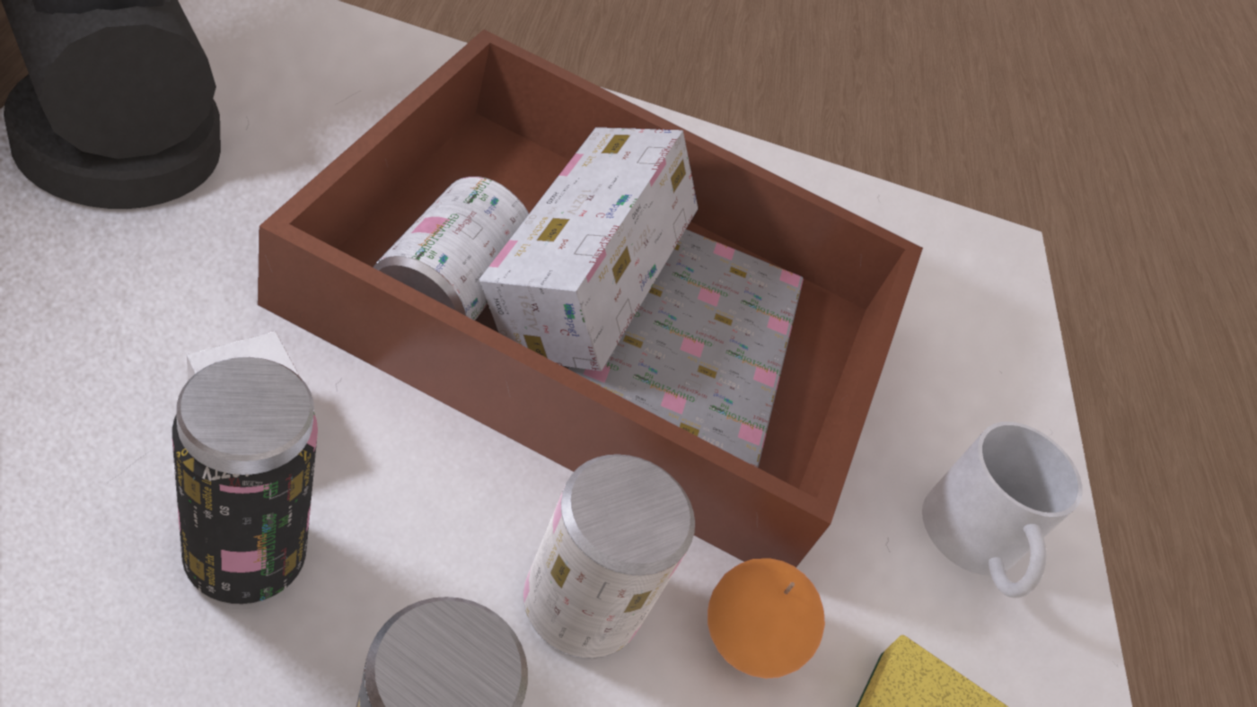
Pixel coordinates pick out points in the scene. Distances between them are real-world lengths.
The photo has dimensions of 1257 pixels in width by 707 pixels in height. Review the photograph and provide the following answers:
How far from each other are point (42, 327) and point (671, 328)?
0.42 metres

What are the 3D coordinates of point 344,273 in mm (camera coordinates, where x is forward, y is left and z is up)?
(658, 178, 50)

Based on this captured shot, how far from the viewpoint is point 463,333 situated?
0.65 m

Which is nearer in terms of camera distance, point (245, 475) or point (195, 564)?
point (245, 475)

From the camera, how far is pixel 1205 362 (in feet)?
6.78

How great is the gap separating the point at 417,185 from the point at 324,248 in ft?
0.59

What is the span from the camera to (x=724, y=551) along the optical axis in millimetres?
690

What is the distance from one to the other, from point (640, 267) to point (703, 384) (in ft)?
0.31

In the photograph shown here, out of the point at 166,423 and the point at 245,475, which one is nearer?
the point at 245,475

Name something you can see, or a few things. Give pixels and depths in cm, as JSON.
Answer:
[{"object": "box", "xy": [593, 246], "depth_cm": 69.8}, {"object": "book", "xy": [707, 344], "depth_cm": 77.8}]

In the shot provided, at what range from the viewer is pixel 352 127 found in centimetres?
85.7

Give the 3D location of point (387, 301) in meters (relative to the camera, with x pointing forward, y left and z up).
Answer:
(0.660, 0.151, 0.032)

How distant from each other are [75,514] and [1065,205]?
7.114 feet

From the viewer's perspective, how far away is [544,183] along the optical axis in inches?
34.39

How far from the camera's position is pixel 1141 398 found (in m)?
1.94

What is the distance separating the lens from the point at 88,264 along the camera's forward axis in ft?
2.29

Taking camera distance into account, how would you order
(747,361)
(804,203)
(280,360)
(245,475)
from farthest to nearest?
(804,203)
(747,361)
(280,360)
(245,475)

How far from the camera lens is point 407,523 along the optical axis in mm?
640
